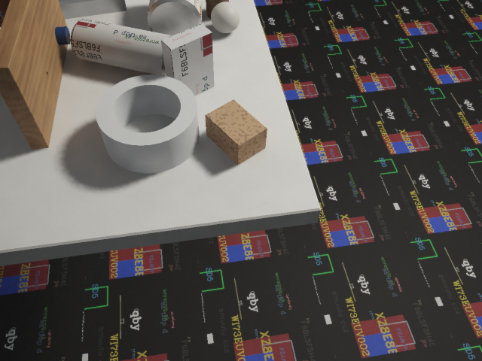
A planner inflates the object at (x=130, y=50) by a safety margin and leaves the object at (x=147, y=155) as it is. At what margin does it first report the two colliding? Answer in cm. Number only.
3.7

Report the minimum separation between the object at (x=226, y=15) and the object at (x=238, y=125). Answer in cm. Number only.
16.4

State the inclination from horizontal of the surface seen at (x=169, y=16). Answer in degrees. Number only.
90

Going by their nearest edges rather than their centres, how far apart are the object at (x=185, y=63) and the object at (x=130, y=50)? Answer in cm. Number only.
1.9

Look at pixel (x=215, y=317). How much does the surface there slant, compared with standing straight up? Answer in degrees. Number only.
90

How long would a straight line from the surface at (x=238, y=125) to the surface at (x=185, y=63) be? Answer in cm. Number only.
10.3

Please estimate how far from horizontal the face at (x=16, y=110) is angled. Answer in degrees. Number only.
90

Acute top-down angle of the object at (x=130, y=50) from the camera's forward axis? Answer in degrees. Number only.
75

